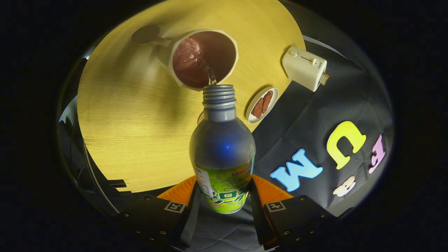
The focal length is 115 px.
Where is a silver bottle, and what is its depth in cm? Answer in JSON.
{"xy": [222, 140], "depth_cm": 8.5}
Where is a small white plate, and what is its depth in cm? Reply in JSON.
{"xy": [252, 119], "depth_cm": 51.6}
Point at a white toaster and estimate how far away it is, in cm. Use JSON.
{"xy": [304, 68], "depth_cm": 28.0}
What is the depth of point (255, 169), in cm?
79.1
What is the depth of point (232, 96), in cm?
8.8
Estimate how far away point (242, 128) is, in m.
0.095
